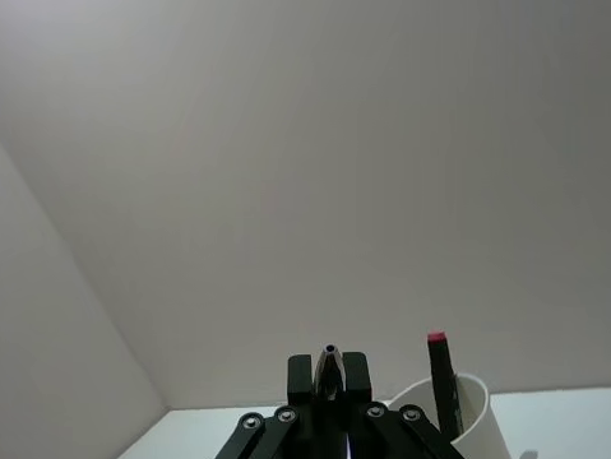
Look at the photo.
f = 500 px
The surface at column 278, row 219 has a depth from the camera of 0.59 m.
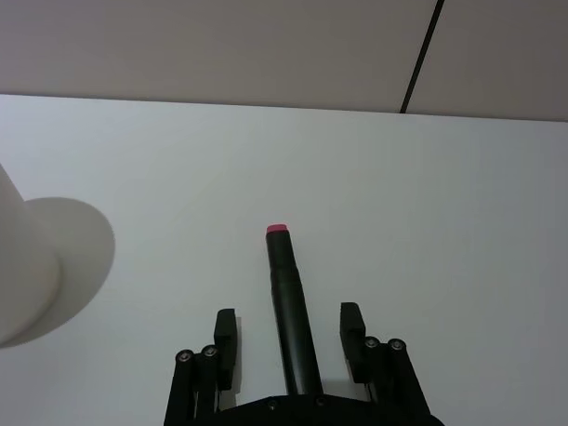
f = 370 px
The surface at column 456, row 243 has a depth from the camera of 0.23 m.
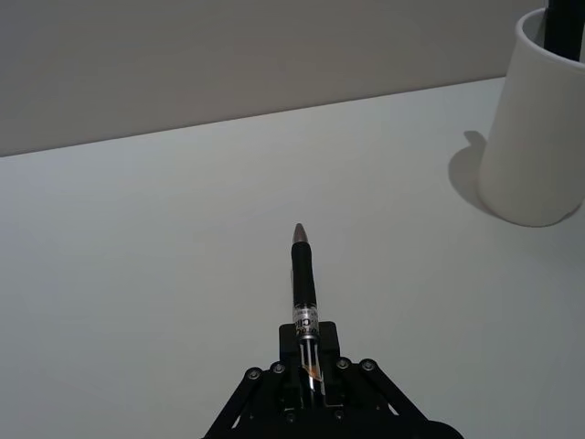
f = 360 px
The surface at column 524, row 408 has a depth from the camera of 0.18 m.
